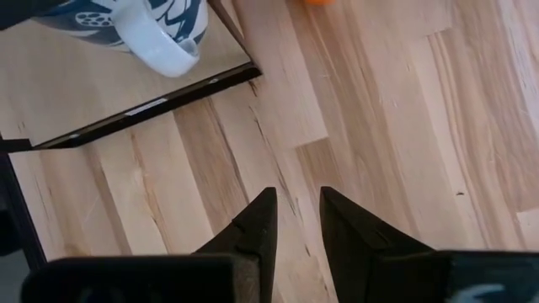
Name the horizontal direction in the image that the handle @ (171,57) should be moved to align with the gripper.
right
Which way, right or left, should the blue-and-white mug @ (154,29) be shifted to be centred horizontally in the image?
right
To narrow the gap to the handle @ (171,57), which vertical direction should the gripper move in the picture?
up
